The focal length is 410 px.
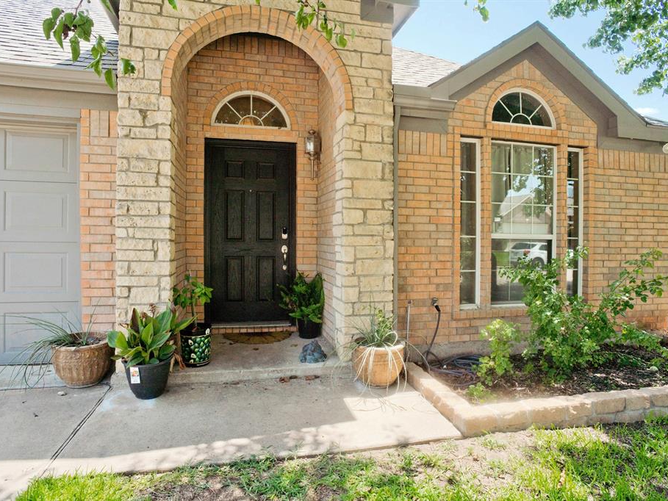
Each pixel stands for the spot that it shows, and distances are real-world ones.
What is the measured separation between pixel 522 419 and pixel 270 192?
150 inches

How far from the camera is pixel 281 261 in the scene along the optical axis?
539 centimetres

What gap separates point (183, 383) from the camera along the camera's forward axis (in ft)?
12.5

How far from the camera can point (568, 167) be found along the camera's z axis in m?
5.31

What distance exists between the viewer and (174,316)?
3729 mm

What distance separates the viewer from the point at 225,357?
4317mm

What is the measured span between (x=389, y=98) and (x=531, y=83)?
2.11 m

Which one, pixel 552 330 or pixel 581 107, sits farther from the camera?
pixel 581 107

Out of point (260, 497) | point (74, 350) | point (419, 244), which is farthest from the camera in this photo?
point (419, 244)

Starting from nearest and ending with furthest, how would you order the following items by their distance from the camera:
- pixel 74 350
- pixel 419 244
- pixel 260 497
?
pixel 260 497 → pixel 74 350 → pixel 419 244

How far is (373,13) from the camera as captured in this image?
4.19 m

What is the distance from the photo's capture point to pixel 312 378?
400 cm

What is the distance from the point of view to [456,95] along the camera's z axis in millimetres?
4749

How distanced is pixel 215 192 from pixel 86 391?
259cm

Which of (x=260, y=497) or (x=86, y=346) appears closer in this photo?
(x=260, y=497)

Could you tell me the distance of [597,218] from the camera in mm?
5220

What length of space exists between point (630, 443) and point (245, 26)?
4861mm

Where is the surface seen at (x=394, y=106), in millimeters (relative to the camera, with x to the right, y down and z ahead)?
(653, -1544, 4367)

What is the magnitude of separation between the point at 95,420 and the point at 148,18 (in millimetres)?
3450

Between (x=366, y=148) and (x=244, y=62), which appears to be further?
(x=244, y=62)

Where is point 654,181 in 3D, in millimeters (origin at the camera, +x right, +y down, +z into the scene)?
(4324, -938, 5423)

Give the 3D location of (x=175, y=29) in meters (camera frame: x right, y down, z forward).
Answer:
(-1.47, -2.05, 3.84)

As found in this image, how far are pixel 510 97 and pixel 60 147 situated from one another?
204 inches
